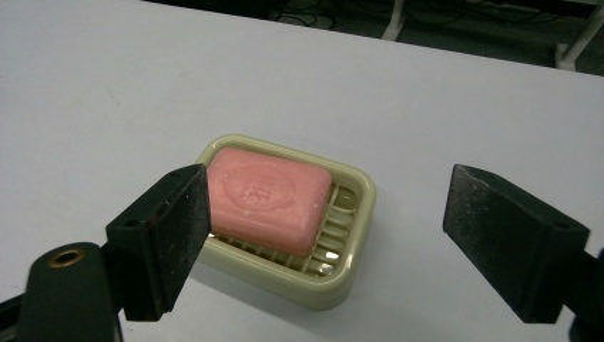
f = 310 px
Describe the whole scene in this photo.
A bar of soap rests in a pale green, slatted soap dish on a plain white tabletop. Two dark gripper fingers reach in from the left and right edges of the view. Past the far edge of the table, the floor is dark, with some cables and pale legs of furniture visible.
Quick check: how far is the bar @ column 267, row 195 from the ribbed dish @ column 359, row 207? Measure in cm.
Between the bar @ column 267, row 195 and the ribbed dish @ column 359, row 207, the distance is 5.6 centimeters.
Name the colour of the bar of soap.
Pink
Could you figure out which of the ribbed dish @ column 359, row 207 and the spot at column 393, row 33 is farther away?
Of the ribbed dish @ column 359, row 207 and the spot at column 393, row 33, the more remote from the camera is the spot at column 393, row 33.
